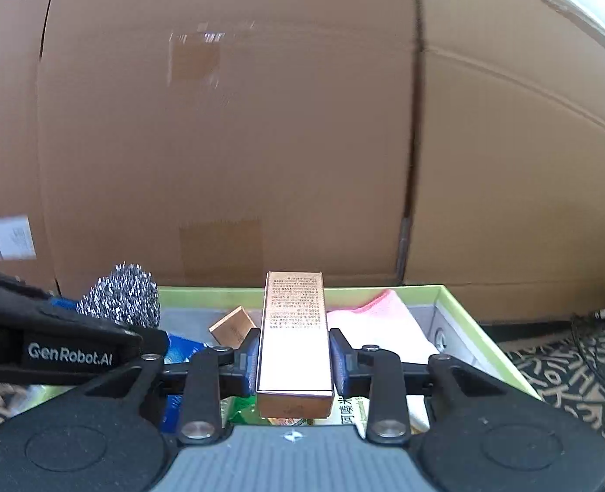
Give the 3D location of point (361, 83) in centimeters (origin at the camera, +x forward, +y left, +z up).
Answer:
(24.2, -4.9, 13.4)

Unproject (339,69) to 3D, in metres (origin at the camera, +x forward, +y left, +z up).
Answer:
(0.236, -0.031, 0.144)

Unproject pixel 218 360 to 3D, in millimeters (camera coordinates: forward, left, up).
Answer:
(90, 25, -34)

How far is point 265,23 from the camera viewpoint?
0.22 metres

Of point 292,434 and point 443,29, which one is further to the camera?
point 443,29

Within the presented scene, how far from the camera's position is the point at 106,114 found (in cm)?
21.9

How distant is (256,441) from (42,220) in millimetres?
304

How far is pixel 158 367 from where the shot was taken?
0.262 feet

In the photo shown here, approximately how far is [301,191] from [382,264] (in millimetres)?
102

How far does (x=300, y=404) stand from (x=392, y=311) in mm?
157

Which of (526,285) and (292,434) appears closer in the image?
(292,434)

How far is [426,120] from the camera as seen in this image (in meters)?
0.26

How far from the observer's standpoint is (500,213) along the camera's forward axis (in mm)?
296

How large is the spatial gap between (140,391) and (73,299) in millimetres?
271

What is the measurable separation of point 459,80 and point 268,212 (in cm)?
21.6

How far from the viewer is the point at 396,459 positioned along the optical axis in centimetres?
4.7

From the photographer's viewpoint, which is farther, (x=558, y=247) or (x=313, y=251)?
(x=558, y=247)

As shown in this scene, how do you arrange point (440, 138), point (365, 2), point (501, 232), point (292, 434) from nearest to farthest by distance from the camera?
point (292, 434) < point (365, 2) < point (440, 138) < point (501, 232)

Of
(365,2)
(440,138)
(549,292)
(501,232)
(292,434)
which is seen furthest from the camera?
(549,292)

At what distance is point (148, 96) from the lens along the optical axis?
221 mm

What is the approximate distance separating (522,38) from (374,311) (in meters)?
0.33

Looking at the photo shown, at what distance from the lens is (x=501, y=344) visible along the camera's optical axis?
0.34 m

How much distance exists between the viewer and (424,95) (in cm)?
25.1
